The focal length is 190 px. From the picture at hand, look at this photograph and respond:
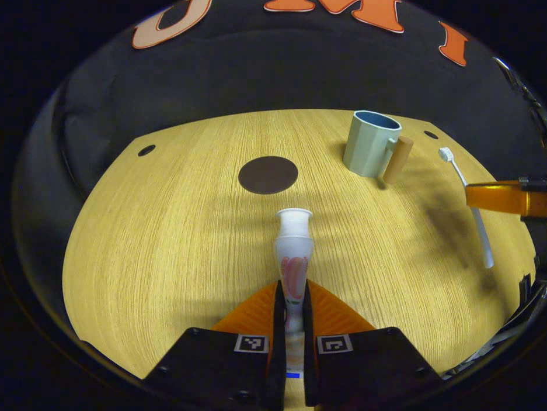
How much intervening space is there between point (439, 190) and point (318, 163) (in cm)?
23.5

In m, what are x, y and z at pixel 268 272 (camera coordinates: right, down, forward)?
(-0.006, 0.078, 0.181)

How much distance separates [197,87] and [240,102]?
15.7 cm

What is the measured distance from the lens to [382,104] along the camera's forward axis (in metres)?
0.49

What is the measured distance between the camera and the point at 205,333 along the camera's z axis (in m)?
0.07

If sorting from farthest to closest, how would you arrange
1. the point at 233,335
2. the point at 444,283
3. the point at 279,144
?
the point at 279,144, the point at 444,283, the point at 233,335

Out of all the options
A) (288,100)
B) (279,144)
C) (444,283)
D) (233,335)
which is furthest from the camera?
(288,100)

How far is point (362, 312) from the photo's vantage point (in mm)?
142

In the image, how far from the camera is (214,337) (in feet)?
0.21

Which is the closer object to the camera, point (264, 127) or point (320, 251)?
point (320, 251)

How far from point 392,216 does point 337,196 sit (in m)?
0.08

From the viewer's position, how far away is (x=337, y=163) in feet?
0.96

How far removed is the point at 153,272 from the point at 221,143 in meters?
0.30

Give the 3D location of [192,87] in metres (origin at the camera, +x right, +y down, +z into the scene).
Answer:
(-0.257, -0.403, 0.419)

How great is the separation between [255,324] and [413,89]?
81.3cm

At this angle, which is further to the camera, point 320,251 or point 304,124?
point 304,124

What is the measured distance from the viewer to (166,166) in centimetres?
31.9

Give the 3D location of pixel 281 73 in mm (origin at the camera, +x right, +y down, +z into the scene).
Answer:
(9, -432, 413)

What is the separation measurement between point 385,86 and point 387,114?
13.7 centimetres

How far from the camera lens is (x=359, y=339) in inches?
2.19

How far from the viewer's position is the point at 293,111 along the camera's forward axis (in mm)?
472

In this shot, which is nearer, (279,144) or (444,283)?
(444,283)

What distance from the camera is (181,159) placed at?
12.97 inches
